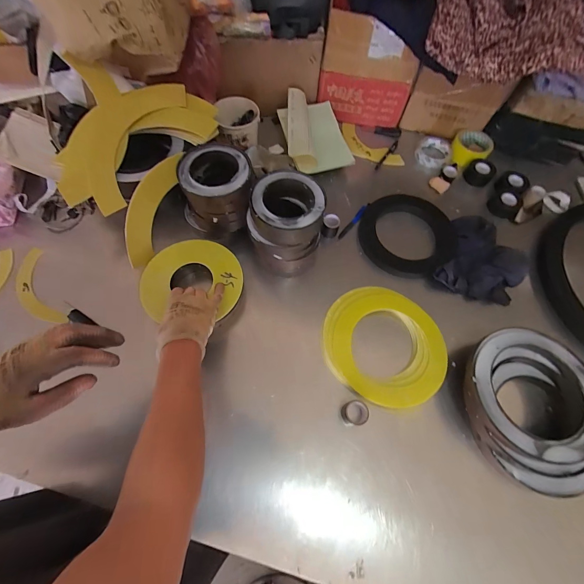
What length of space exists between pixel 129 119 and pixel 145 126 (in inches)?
1.49

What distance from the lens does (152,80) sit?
651 mm

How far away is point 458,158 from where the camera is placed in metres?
0.80

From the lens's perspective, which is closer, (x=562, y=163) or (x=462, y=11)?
(x=462, y=11)

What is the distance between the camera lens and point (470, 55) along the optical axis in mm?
636

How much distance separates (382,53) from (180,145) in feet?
1.72

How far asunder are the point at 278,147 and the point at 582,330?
848 mm

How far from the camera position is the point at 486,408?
1.592 ft

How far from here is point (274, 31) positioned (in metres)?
0.75

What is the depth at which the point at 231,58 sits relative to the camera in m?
0.69

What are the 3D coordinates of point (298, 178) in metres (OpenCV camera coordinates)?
(0.012, -0.211, 0.552)

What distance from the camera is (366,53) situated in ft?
2.34

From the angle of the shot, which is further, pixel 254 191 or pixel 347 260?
pixel 347 260

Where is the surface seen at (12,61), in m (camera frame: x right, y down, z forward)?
(-0.646, -0.531, 0.680)

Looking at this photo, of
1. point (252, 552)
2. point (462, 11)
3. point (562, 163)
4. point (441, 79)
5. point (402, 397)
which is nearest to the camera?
point (252, 552)

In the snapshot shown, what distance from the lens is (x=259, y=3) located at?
0.74 meters

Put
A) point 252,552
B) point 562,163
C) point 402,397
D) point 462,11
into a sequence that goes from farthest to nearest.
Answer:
1. point 562,163
2. point 462,11
3. point 402,397
4. point 252,552

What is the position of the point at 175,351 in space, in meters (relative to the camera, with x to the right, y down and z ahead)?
(-0.161, 0.082, 0.407)

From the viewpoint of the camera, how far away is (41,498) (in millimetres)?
510

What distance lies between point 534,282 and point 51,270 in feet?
3.74

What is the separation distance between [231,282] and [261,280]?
0.339 feet

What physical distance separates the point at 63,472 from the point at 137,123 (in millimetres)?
754

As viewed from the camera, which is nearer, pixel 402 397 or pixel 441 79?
pixel 402 397
